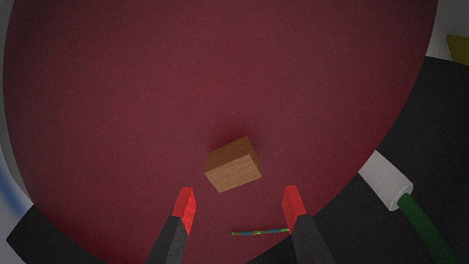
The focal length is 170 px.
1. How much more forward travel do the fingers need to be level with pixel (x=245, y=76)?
9.7 cm
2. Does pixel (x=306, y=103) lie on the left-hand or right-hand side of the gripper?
right
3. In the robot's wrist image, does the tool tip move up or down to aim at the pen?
down
